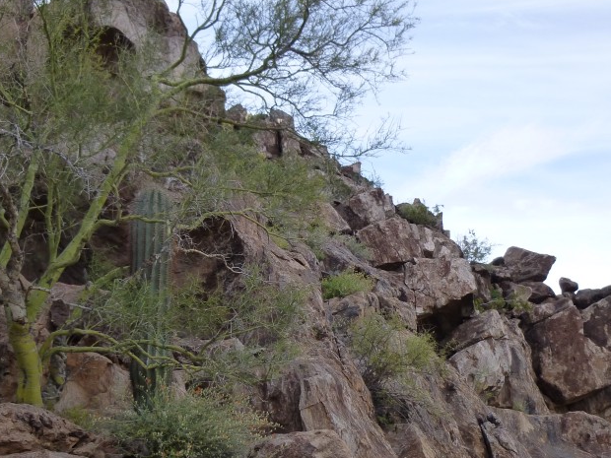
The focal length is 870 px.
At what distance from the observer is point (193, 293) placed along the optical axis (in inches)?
424

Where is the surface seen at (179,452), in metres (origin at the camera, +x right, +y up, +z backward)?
(-1.20, -2.14, -8.21)

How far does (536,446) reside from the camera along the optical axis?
624 inches

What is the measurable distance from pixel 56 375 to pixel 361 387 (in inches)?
160

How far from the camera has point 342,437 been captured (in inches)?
395

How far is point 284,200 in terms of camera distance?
11.1 meters

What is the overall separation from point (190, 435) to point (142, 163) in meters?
4.23

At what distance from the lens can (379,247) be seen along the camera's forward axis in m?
19.6

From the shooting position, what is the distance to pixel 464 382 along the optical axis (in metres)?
15.3

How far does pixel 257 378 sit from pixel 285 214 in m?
2.39

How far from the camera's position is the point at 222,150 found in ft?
39.0

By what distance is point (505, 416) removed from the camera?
1617 centimetres

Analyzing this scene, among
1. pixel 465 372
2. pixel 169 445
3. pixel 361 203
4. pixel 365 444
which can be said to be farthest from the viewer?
pixel 361 203

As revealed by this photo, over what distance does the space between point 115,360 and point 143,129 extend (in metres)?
3.01

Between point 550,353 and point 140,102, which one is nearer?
point 140,102

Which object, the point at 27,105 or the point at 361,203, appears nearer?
the point at 27,105

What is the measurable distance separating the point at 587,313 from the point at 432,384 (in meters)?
8.79

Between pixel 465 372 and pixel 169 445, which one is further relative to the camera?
pixel 465 372

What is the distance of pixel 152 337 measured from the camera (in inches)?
377

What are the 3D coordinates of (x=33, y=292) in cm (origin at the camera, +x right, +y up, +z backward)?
(-320, -74, -1012)

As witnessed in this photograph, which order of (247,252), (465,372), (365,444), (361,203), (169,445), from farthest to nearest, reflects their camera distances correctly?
(361,203)
(465,372)
(247,252)
(365,444)
(169,445)

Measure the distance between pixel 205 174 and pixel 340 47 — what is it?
279 centimetres

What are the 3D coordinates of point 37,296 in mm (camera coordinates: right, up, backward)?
(-3118, -791, -10016)
